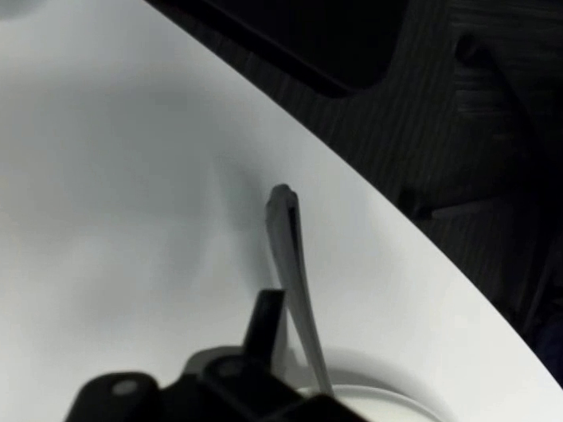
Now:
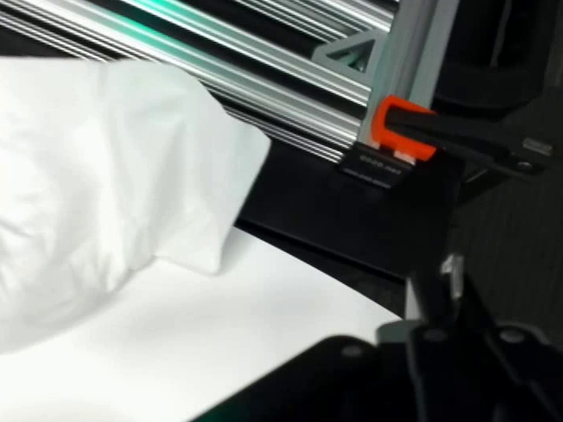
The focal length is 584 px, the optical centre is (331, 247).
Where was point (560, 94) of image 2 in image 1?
out of view
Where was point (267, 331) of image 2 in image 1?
[104, 140]
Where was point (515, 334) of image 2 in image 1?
on the gripper
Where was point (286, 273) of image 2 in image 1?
[142, 37]
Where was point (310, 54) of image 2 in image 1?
out of view
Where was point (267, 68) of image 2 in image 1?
out of view
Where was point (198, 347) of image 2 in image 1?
out of view
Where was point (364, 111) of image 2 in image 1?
out of view
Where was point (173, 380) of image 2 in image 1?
out of view
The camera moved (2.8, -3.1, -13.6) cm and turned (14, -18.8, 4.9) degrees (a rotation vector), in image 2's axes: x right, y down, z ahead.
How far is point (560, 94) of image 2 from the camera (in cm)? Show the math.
Same point in image 1: out of view, so can't triangulate
Estimated depth: about 130.7 cm
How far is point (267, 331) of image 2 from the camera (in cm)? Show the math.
Same point in image 1: (104, 140)
Lens distortion: small
With the camera's turn undone = (104, 140) rotated by (-14, 18.8, -4.9) degrees = (306, 298)
Parallax in x = 306 - 267 = 39 px
Pixels from centre = 306 - 331 = -25 px
Depth = (focal length * move right - pixels from centre * move ahead) / parallax = (584 * 2.8 - (-25) * (-13.6)) / 39 = (1635.2 - 340) / 39 = 1295.2 / 39 = 33.2 cm
